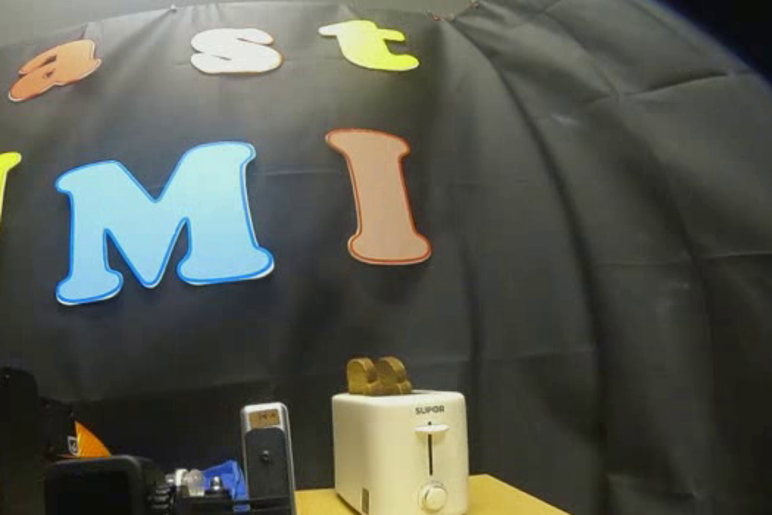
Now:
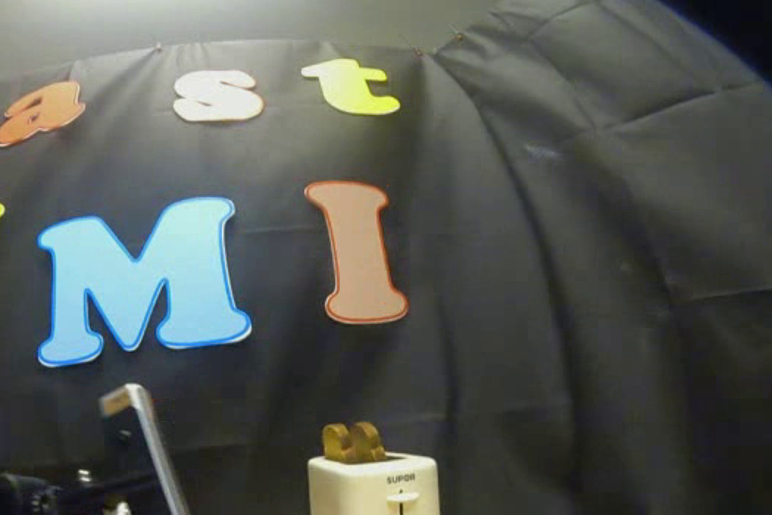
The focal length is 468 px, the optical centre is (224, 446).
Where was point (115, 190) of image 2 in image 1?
[134, 136]
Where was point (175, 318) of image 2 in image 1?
[196, 256]
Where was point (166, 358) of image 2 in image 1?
[187, 295]
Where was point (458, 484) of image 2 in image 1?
[482, 427]
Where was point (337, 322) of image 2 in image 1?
[360, 263]
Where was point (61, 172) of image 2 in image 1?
[78, 122]
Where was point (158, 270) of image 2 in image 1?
[178, 209]
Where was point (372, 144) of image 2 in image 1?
[392, 98]
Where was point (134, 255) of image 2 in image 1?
[154, 196]
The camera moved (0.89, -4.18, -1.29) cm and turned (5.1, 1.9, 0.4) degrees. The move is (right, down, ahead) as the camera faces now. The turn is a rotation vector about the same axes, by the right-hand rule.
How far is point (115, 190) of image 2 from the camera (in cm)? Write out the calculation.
Match in image 1: (134, 136)
Lens distortion: too large to triangulate
Estimated depth ≈ 69.8 cm
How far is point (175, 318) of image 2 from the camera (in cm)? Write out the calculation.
Match in image 1: (196, 256)
Lens distortion: too large to triangulate
Estimated depth ≈ 68.8 cm
